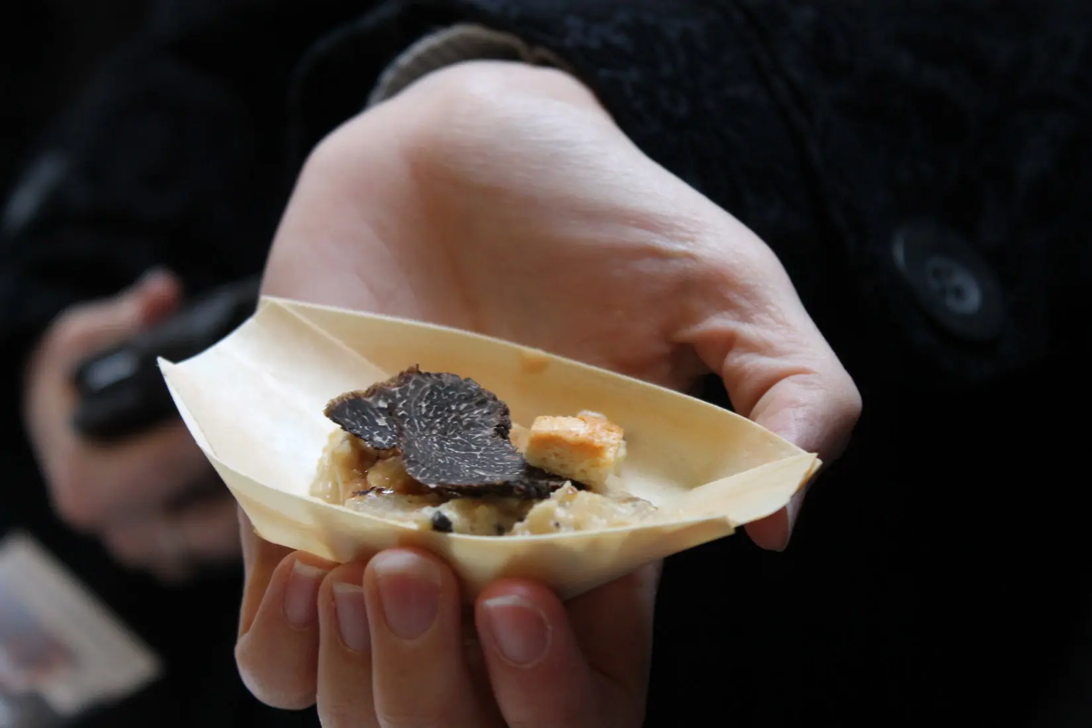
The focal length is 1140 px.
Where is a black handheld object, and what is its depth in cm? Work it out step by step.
Location: (137, 370)
Edges: (75, 427), (257, 278)
Size in pixels = √((257 − 75)² + (427 − 278)²) = 235 px
True size ≈ 7.0 cm
Depth = focal length × true size ÷ size in pixels = 1140 × 7.0 ÷ 235 = 34.0 cm
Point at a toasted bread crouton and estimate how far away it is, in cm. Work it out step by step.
Location: (577, 447)
Edges: (527, 440), (625, 454)
Size in pixels = √((625 − 527)² + (454 − 440)²) = 99 px
True size ≈ 1.7 cm
Depth = focal length × true size ÷ size in pixels = 1140 × 1.7 ÷ 99 = 19.6 cm
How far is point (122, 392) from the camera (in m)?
0.339
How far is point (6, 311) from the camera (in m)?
0.384
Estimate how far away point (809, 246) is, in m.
0.232
